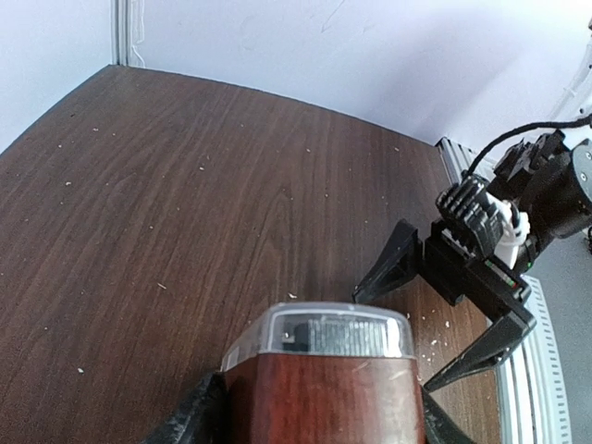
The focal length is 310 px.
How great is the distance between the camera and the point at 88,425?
168 mm

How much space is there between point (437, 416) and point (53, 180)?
1.398ft

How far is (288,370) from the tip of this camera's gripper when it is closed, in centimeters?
3.9

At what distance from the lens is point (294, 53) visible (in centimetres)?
52.5

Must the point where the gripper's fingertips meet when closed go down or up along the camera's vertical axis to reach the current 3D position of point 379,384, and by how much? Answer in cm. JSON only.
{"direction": "up", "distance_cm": 1.9}

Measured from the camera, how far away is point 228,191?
0.355 metres

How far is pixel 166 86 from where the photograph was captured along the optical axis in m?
0.473

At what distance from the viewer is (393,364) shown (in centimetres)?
6.6

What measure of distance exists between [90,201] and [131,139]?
4.74 inches

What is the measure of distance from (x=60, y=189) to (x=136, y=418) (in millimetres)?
272

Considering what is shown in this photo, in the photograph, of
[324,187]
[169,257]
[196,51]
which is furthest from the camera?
[196,51]

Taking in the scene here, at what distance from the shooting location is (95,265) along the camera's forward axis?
0.831 feet

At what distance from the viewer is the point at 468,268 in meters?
0.208

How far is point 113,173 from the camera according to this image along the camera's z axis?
1.070 ft

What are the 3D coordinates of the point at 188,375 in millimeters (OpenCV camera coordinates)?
(-94, 116, 222)

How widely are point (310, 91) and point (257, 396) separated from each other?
61.1 cm

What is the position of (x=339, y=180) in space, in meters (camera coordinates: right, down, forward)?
(0.048, -0.069, 0.420)

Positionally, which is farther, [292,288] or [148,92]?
[148,92]

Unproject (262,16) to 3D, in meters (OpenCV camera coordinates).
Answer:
(-0.078, -0.395, 0.474)

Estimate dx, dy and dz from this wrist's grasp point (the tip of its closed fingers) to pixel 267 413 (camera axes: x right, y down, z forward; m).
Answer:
(-0.009, -0.014, -0.036)

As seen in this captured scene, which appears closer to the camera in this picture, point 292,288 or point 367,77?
point 292,288

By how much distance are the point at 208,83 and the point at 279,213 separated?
32.8 cm

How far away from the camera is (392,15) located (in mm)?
444

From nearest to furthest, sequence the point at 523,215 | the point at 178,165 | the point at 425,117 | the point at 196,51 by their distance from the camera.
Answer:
the point at 523,215
the point at 178,165
the point at 196,51
the point at 425,117

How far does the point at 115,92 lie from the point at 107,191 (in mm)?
248

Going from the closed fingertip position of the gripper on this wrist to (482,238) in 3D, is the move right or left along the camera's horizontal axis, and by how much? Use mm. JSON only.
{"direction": "right", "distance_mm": 102}

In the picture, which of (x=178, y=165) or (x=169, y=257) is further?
(x=178, y=165)
